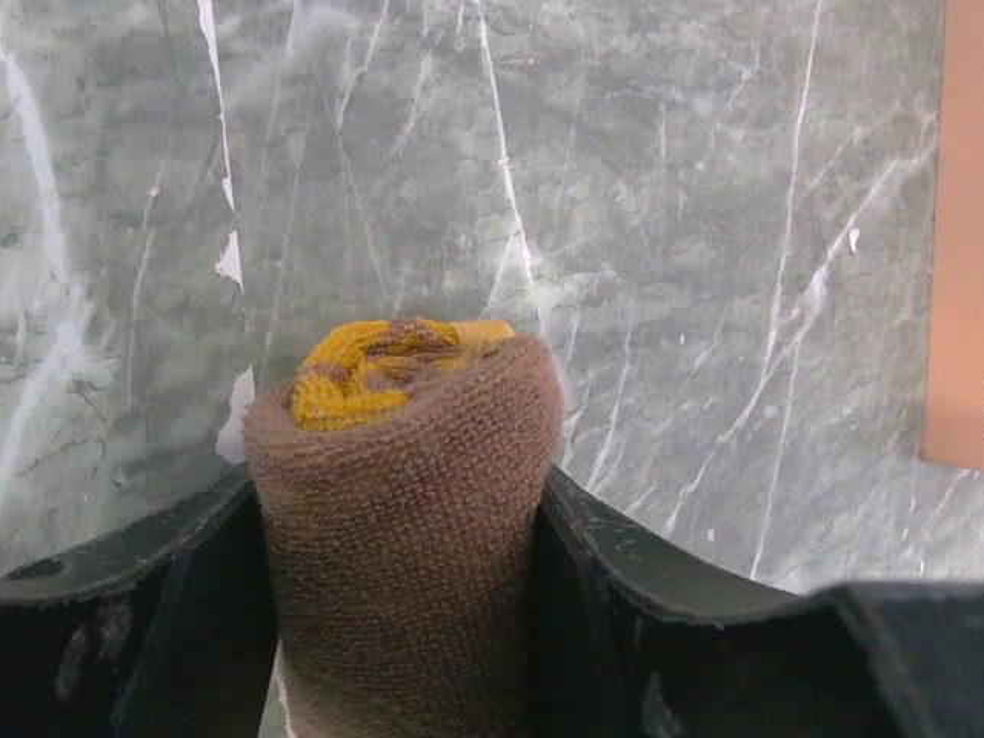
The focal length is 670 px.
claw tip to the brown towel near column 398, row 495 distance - 0.048 m
